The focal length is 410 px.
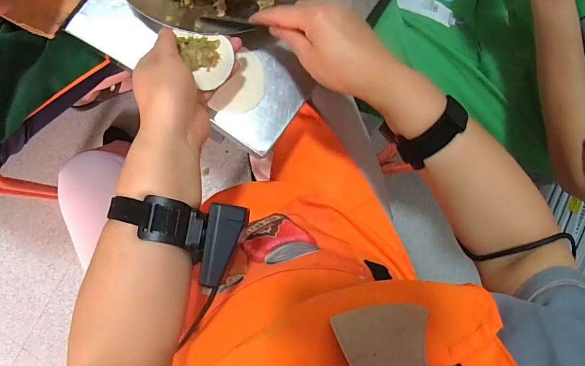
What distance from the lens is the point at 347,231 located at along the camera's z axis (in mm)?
520

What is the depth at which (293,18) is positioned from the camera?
0.362m

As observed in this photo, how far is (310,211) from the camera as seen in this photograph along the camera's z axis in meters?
0.545

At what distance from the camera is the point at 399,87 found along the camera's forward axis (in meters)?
0.333

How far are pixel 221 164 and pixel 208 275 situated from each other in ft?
2.500

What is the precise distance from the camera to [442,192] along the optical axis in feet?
1.169

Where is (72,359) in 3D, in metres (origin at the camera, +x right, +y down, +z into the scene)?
(-0.169, 0.136, 0.259)

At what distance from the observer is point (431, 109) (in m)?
0.331

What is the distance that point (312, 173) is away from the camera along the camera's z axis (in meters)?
0.570

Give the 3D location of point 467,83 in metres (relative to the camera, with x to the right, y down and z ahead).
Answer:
(0.254, -0.148, 0.525)

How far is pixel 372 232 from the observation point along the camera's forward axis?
0.538m

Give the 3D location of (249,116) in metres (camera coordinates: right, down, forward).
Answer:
(-0.046, -0.075, 0.452)

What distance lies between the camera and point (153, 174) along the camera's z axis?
0.307 metres

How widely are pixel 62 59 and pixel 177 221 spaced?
318 mm

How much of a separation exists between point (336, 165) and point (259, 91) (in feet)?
0.528
